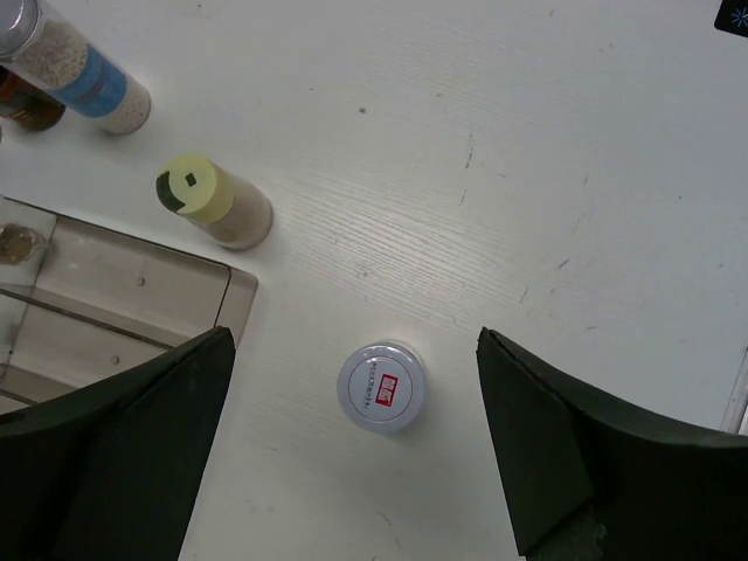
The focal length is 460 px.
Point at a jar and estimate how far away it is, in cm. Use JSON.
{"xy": [42, 47], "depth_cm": 33.6}
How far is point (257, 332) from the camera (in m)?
0.427
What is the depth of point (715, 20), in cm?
41.3
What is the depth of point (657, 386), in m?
0.387
